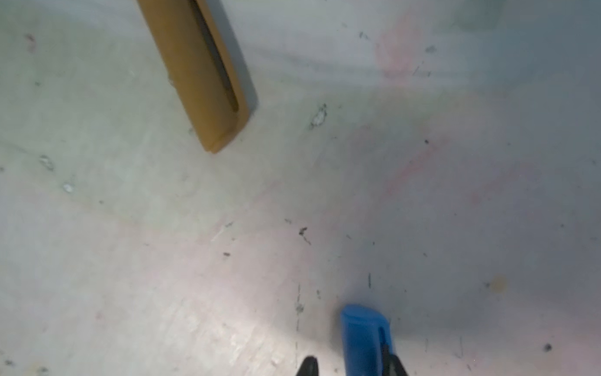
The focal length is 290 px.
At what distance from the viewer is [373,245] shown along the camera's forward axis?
0.325 feet

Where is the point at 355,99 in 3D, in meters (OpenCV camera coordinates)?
(0.019, -0.027, 0.096)

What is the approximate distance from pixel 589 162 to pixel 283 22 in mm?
113

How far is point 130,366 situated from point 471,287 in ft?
0.415

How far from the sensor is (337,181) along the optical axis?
99 mm

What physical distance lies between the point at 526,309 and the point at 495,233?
0.031 meters

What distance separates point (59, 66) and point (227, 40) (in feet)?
0.171

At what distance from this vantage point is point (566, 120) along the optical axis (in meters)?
0.088

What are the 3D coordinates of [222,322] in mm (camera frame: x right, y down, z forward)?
(-27, 45, 108)

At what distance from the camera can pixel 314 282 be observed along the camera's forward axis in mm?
103

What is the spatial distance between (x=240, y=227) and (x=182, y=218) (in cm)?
1.9

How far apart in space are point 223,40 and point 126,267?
0.256 feet

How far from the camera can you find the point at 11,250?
114mm

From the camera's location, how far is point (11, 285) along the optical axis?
11.5cm

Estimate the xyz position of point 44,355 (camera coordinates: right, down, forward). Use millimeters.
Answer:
(-89, 56, 117)

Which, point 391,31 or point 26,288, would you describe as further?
point 26,288

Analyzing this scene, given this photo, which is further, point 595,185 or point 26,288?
point 26,288

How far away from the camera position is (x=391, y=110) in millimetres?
95

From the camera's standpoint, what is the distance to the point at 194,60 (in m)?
0.091

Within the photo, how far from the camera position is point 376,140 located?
9.6cm
